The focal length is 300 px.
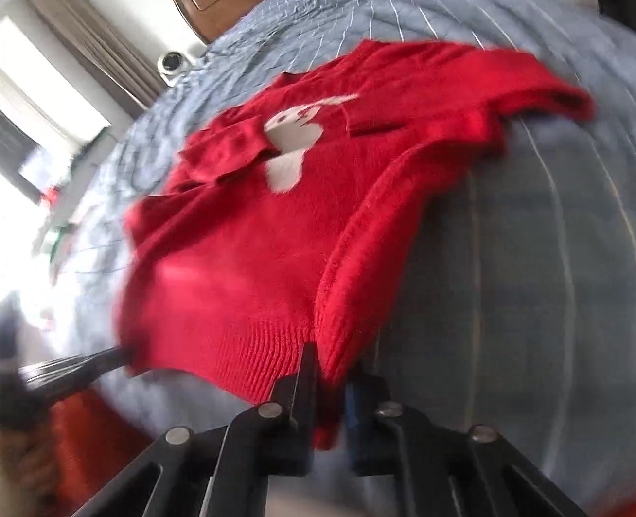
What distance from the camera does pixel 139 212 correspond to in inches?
11.03

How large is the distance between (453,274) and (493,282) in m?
0.023

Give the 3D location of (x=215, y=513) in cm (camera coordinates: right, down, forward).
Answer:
(-2.1, 4.9, 4.0)

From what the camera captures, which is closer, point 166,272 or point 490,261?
point 490,261

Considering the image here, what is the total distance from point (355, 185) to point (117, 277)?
0.344 metres

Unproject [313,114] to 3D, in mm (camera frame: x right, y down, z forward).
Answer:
(-5, -148, 281)

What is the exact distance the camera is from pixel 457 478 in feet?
0.183

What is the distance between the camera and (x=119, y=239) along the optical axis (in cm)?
40.0

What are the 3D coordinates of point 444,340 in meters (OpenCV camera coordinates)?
(0.063, 0.041, 0.136)

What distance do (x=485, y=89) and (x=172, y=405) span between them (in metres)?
0.366

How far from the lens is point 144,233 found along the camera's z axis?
11.05 inches

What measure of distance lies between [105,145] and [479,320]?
247.3 centimetres

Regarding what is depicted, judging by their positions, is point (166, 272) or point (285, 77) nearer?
point (166, 272)

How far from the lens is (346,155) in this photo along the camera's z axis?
0.680 feet

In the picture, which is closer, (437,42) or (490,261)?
(490,261)

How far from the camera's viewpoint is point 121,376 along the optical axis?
0.253 m

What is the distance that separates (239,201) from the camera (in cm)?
24.5

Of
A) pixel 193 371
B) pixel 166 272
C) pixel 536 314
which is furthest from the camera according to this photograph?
pixel 166 272

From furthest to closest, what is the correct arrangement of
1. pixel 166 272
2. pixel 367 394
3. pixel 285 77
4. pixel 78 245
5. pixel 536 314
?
pixel 78 245 → pixel 285 77 → pixel 166 272 → pixel 536 314 → pixel 367 394

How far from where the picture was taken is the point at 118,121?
175.8 centimetres

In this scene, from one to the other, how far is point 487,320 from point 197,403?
204 mm

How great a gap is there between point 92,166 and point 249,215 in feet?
7.240

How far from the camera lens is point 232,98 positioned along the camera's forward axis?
1.635 ft
